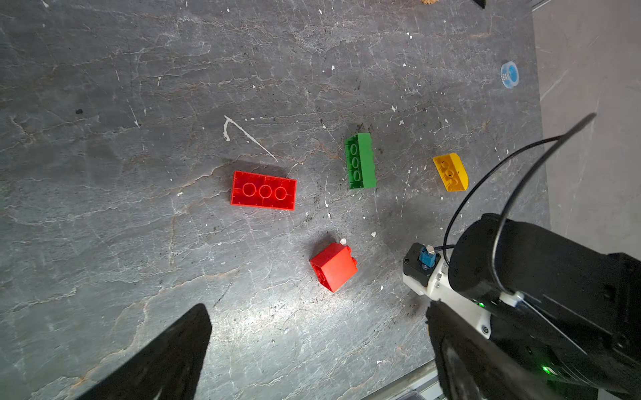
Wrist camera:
jaw tip to the green brick at x=360, y=161 distance	203 mm.
measured fingertip distance to the round-topped yellow brick at x=450, y=171	358 mm.
distance from fingertips to the small red brick at x=334, y=267	155 mm.
forward gripper travel left to the long red brick at x=263, y=190	145 mm.
